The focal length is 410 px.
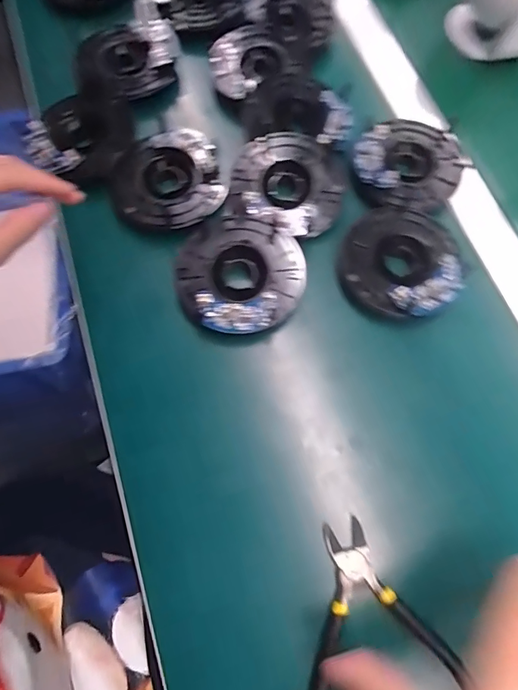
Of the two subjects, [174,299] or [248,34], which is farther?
[248,34]

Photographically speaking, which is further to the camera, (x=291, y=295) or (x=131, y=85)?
(x=131, y=85)

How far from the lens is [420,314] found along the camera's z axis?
0.33 metres

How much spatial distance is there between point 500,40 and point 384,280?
0.30 meters

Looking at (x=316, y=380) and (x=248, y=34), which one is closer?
(x=316, y=380)

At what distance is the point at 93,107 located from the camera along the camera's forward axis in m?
0.39

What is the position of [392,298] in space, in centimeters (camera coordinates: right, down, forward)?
(10.7, -3.7, 32.9)

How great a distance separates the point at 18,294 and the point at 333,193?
2.141 feet

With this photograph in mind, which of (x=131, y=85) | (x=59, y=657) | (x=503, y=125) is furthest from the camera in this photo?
(x=503, y=125)

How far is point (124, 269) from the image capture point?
34.3 centimetres

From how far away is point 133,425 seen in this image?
1.114 feet

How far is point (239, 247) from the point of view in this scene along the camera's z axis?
1.136ft

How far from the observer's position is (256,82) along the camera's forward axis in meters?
0.40

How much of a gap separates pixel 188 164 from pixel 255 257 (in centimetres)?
11.7

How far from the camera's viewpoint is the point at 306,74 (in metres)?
0.41

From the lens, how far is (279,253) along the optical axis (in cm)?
34.9

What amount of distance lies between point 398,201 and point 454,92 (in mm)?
268

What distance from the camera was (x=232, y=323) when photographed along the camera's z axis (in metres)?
0.33

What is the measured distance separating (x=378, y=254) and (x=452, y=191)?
101mm

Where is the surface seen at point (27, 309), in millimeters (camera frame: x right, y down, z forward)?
(-444, -68, 787)

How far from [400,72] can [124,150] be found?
18.87 inches

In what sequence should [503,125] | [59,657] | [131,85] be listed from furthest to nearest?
[503,125], [131,85], [59,657]

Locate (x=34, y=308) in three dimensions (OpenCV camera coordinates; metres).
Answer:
(-0.431, -0.070, 0.788)
